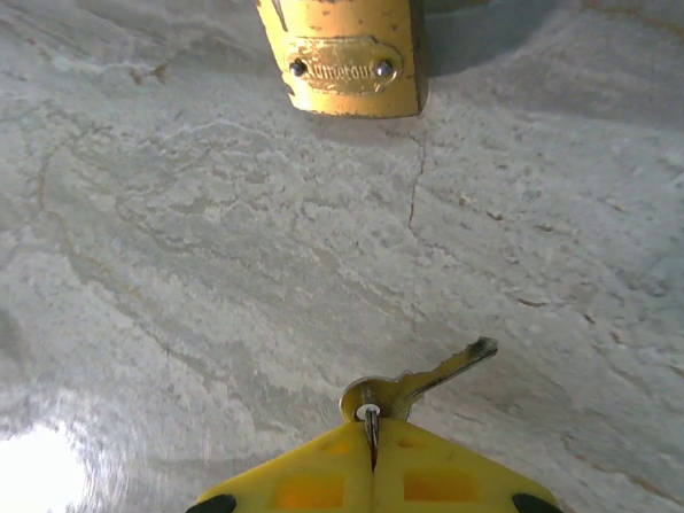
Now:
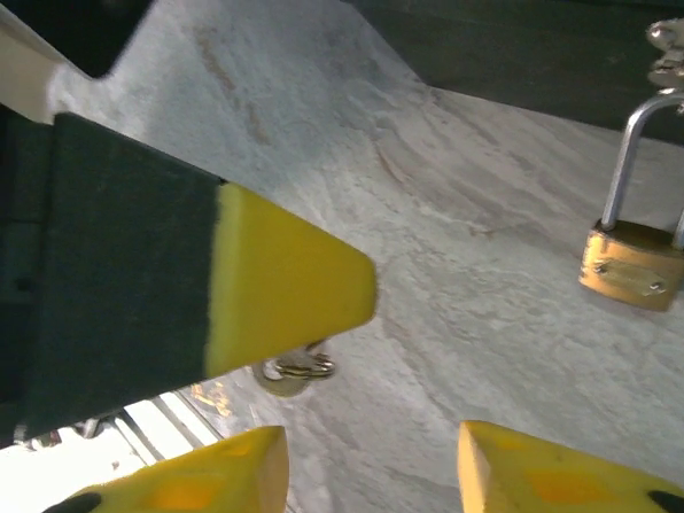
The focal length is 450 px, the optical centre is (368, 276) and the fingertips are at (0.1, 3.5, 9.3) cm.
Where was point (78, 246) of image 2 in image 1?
out of view
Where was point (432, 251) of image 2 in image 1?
[93, 129]
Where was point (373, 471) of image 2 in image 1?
[136, 470]
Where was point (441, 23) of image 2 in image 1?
out of view
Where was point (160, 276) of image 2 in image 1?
out of view
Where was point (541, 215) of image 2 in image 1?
[218, 14]
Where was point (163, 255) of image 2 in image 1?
out of view
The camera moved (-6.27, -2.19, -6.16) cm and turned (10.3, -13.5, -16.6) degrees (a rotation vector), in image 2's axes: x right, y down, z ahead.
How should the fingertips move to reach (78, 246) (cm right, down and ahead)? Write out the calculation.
Same point in image 1: out of view, so can't triangulate
Depth ≈ 7.7 cm
Right of the camera = (x - centre x) · depth / focal length = (78 - 368) · 7.7 / 450 = -5.0 cm
Down from the camera = (y - centre y) · depth / focal length = (246 - 276) · 7.7 / 450 = -0.5 cm
From the fingertips = (right, down, depth) - fingertips = (-5.0, -0.5, 7.7) - (0.1, 3.5, 9.3) = (-5.1, -4.0, -1.6) cm
Between the fingers? no
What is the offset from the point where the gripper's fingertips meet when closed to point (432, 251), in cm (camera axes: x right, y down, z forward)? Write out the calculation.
Same point in image 1: (93, 129)
Lens distortion: small
With the camera's turn undone = (93, 129) rotated by (-10.3, 13.5, 16.6) degrees = (264, 175)
Parallax in x = 264 - 432 = -168 px
Pixels from centre = 264 - 368 = -104 px
Depth = (focal length · move right - pixels from centre · move ahead) / parallax = (450 · (-6.27) - (-104) · (-6.16)) / (-168) = (-2821.5 - 640.64) / (-168) = -3462.14 / (-168) = 20.6 cm
Right of the camera = (x - centre x) · depth / focal length = (432 - 368) · 20.6 / 450 = 2.9 cm
Down from the camera = (y - centre y) · depth / focal length = (251 - 276) · 20.6 / 450 = -1.1 cm
From the fingertips = (right, down, depth) - fingertips = (2.9, -1.1, 20.6) - (0.1, 3.5, 9.3) = (2.8, -4.6, 11.3) cm
Between the fingers? no
